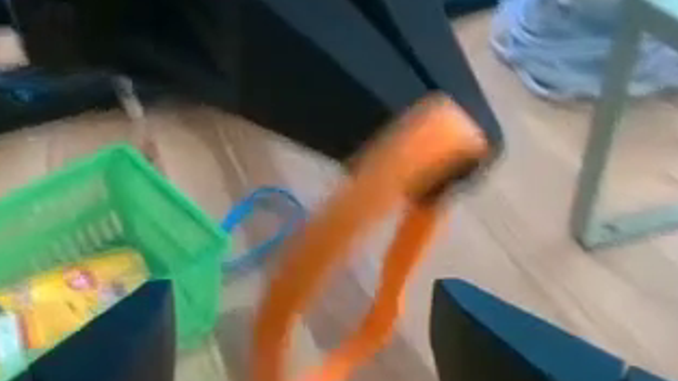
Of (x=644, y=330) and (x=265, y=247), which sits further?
(x=265, y=247)

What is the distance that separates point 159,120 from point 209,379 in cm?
23.0

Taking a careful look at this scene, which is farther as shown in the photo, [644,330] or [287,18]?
[644,330]

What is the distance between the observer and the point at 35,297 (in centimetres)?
33.2

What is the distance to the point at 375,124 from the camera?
95 millimetres

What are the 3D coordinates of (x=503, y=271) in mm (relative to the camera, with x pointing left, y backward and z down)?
(-81, -363, 40)

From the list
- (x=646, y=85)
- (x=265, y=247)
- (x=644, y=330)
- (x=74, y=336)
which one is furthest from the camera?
(x=646, y=85)

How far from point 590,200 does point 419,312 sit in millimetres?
99

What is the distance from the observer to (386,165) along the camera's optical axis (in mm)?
92

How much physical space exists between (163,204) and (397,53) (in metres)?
0.267

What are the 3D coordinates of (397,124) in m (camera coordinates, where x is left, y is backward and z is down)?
(-0.007, -0.094, -0.009)

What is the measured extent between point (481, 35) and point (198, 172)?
9.84 inches

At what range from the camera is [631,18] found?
291mm

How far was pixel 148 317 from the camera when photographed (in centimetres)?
8.6

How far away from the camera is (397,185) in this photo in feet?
0.302

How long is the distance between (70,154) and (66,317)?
0.176 m

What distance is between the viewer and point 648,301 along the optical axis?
0.345m

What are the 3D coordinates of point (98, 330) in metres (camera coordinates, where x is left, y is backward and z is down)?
(0.029, -0.081, 0.017)

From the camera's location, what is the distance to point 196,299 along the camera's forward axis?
317mm

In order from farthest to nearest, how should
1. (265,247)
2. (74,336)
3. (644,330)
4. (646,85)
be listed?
(646,85) → (265,247) → (644,330) → (74,336)

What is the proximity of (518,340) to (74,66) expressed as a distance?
86 millimetres

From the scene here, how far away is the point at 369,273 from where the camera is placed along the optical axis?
367 millimetres
